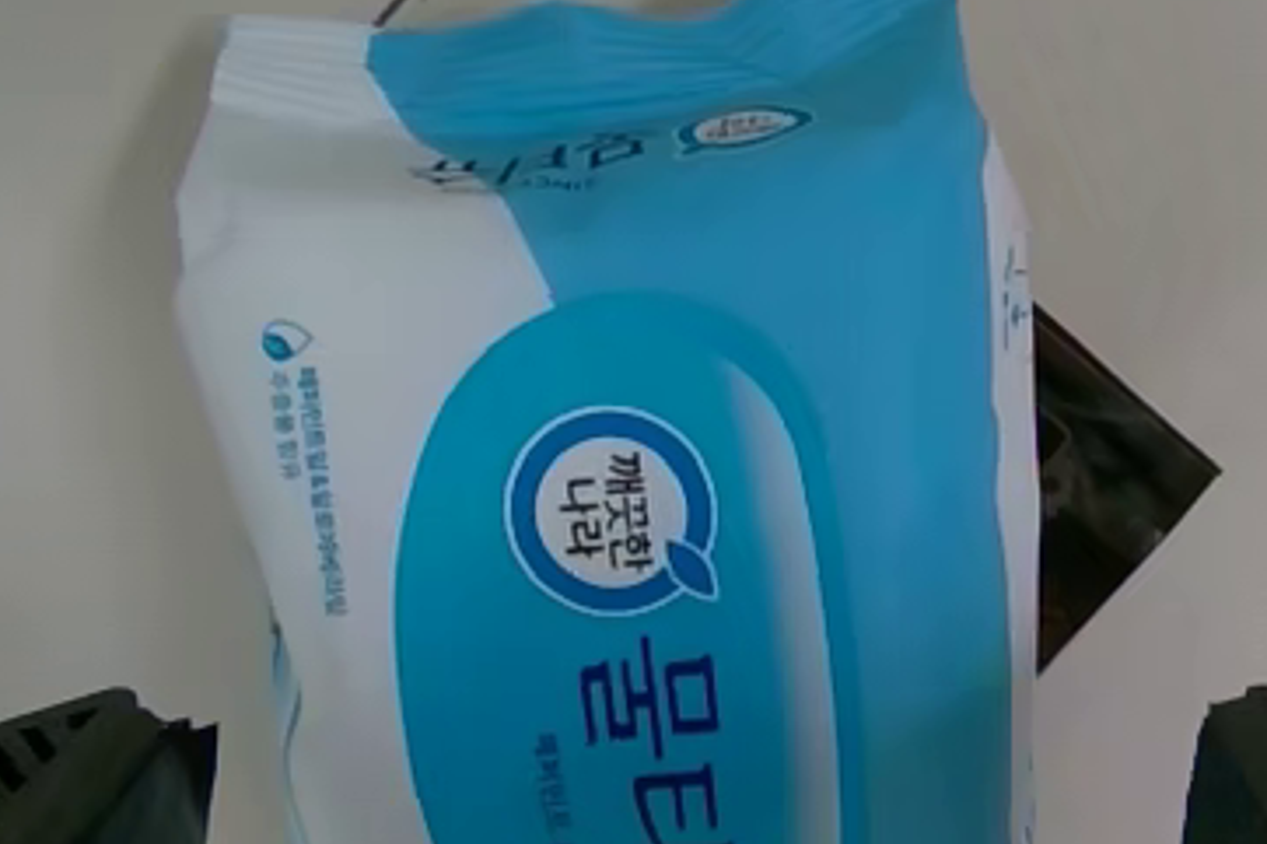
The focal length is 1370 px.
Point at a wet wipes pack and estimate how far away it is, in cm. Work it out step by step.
Location: (603, 330)
Opposite edges: (278, 693), (1034, 567)
Size in pixels = sqrt((1034 - 278)^2 + (693 - 567)^2) = 766 px
Physical size: about 7.3 cm
Depth = focal length * physical size / size in pixels = 1370 * 7.3 / 766 = 13.1 cm
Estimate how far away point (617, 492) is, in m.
0.123
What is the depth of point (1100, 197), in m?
0.167
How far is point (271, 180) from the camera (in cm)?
13.1
